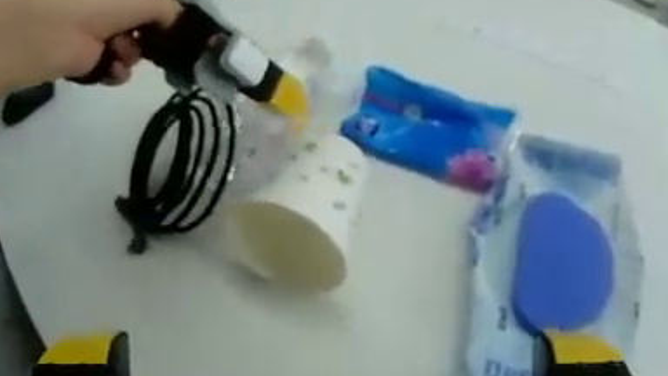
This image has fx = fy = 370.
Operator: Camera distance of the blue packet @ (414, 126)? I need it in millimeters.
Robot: 290 millimeters
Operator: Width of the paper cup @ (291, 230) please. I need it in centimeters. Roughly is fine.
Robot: 5 centimeters
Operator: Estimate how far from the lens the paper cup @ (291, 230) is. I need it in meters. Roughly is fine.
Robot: 0.18 meters
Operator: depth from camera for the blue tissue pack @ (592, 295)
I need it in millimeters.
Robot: 175 millimeters
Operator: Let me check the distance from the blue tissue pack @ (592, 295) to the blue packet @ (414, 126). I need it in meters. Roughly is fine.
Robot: 0.19 meters
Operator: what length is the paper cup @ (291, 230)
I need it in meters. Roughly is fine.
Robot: 0.08 meters
